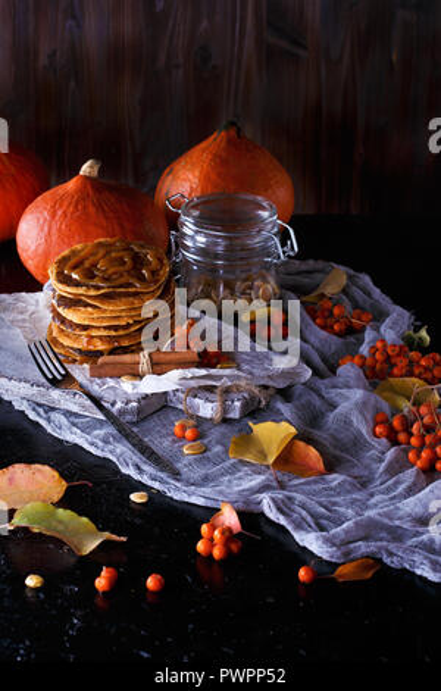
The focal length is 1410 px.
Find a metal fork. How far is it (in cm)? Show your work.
Pixel: (72, 384)
Edge pixels: (28, 344), (178, 474)
Apparent span = √((178 − 28)² + (474 − 344)²) = 198 px
Actual span ≈ 18.5 cm
Distance from the camera = focal length × actual span ÷ apparent span = 1410 × 18.5 ÷ 198 = 131.7 cm
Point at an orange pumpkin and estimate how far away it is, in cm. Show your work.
Pixel: (85, 219)
Edge pixels: (16, 234), (153, 203)
Apparent span = √((153 − 16)² + (234 − 203)²) = 140 px
Actual span ≈ 15.1 cm
Distance from the camera = focal length × actual span ÷ apparent span = 1410 × 15.1 ÷ 140 = 152.1 cm
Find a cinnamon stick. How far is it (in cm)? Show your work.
Pixel: (133, 369)
Edge pixels: (88, 371), (193, 366)
Apparent span = √((193 − 88)² + (371 − 366)²) = 105 px
Actual span ≈ 9.6 cm
Distance from the camera = focal length × actual span ÷ apparent span = 1410 × 9.6 ÷ 105 = 128.9 cm
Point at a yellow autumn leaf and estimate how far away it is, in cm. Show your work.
Pixel: (62, 527)
Edge pixels: (16, 510), (122, 541)
Apparent span = √((122 − 16)² + (541 − 510)²) = 110 px
Actual span ≈ 8.9 cm
Distance from the camera = focal length × actual span ÷ apparent span = 1410 × 8.9 ÷ 110 = 114.1 cm
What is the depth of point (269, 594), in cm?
108.9
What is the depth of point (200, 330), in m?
1.38
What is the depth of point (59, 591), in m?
1.09
